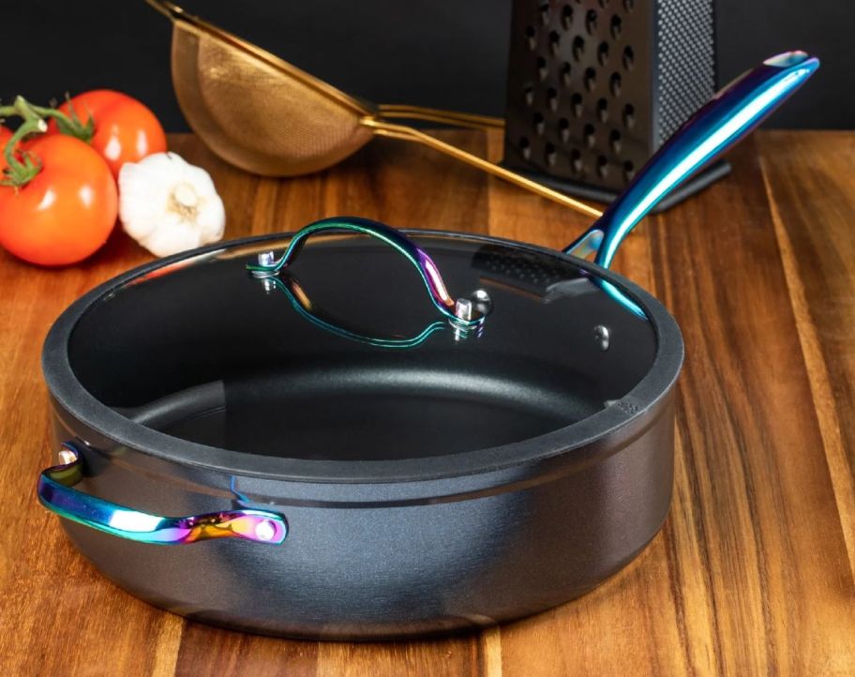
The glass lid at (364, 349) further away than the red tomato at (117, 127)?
no
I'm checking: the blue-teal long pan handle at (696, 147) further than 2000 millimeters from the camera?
no
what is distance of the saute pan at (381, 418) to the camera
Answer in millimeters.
892 millimeters
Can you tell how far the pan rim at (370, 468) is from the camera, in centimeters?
77.3 centimeters
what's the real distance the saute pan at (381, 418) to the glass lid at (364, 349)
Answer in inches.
1.5 inches
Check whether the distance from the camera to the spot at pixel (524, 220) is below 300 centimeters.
yes
